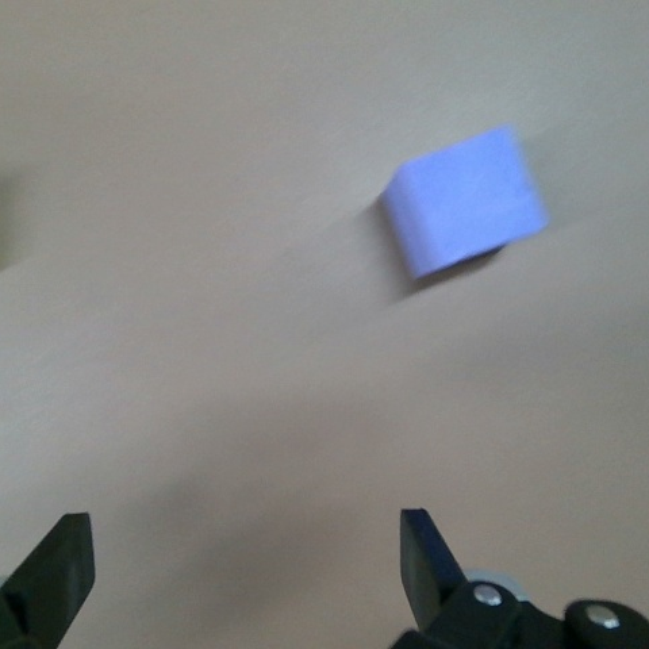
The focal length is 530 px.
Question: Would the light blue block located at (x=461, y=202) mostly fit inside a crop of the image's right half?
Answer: yes

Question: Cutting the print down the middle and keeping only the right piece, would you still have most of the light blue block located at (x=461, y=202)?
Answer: yes

